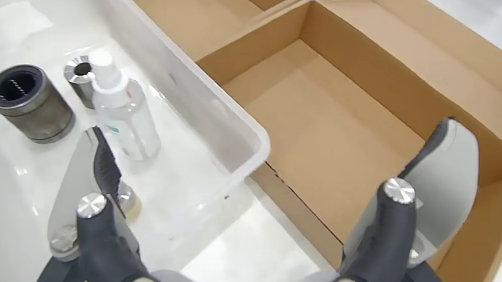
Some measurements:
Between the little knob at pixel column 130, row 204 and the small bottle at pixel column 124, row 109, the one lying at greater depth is the little knob.
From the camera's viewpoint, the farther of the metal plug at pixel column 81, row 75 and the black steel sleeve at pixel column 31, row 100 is the metal plug.
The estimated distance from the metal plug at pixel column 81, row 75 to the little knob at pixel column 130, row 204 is 142mm.
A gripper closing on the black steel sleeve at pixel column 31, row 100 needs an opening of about 51mm.
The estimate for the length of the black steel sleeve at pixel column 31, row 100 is 83mm.
